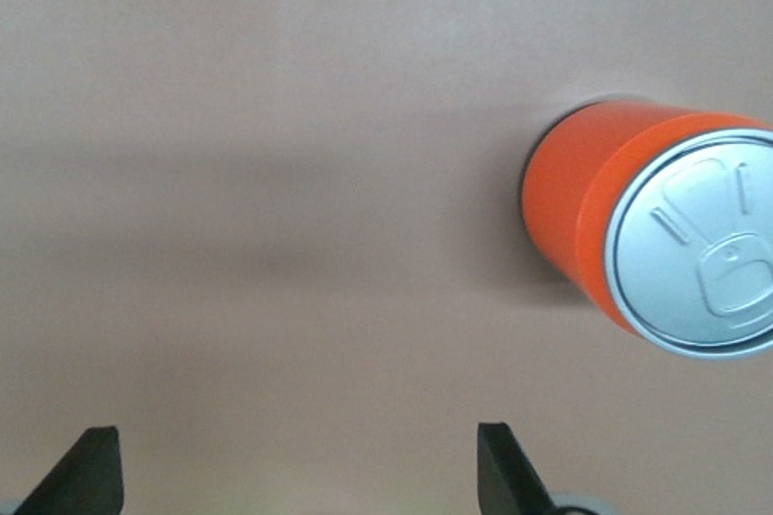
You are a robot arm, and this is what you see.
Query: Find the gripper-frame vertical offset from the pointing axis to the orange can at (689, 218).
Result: 27 millimetres up
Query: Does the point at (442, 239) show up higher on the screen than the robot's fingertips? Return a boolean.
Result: True
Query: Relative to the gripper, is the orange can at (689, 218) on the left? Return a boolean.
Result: False
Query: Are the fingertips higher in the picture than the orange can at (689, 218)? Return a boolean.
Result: False
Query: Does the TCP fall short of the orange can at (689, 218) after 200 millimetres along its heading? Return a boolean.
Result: True
